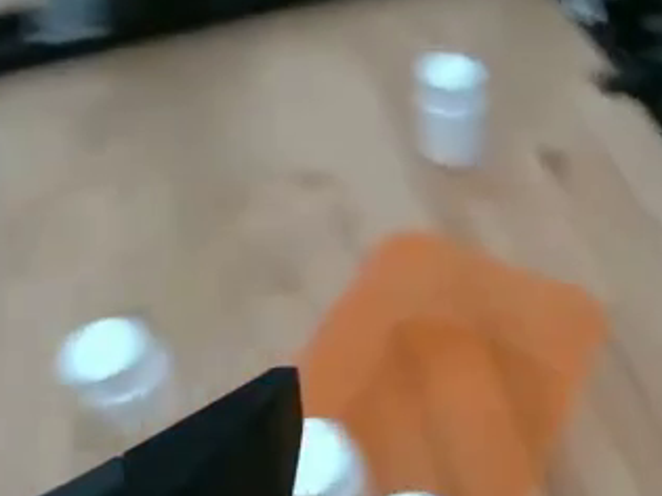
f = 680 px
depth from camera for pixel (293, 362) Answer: Around 40.2 cm
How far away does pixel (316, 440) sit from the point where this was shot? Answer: Around 29.4 cm
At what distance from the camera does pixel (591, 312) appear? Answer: Around 38.4 cm
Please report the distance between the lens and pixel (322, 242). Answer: Around 45.2 cm
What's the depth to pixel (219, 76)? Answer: Around 57.6 cm
